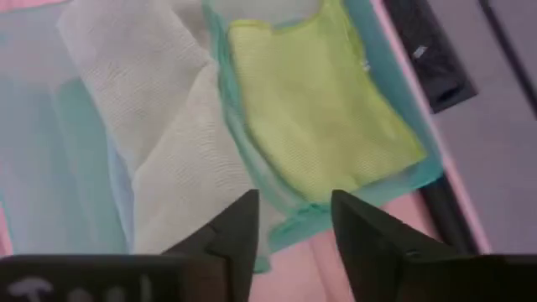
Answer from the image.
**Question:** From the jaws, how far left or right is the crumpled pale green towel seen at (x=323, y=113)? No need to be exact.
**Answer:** Looks like 3 centimetres right.

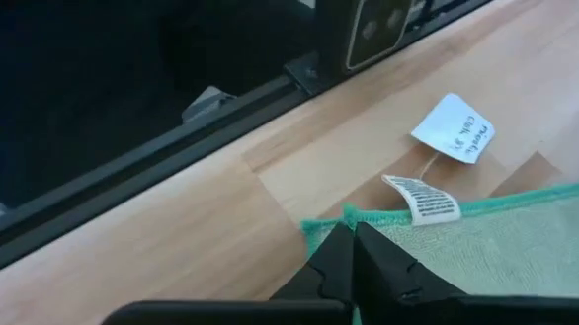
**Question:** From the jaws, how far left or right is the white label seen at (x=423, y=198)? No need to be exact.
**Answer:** Looks like 4 centimetres right.

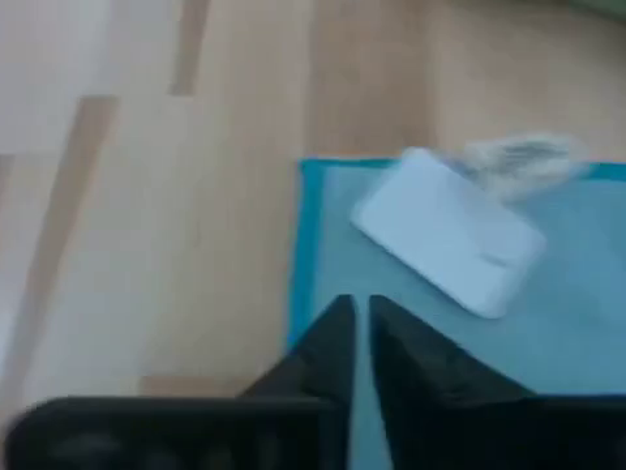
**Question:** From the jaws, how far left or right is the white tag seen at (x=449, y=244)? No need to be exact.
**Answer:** Looks like 3 centimetres right.

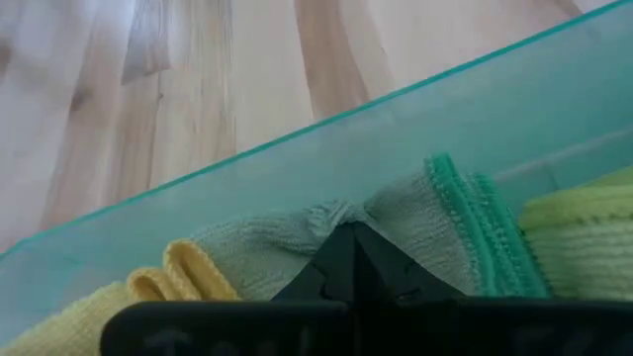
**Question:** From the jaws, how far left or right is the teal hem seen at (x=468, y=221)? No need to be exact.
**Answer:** Looks like 4 centimetres right.

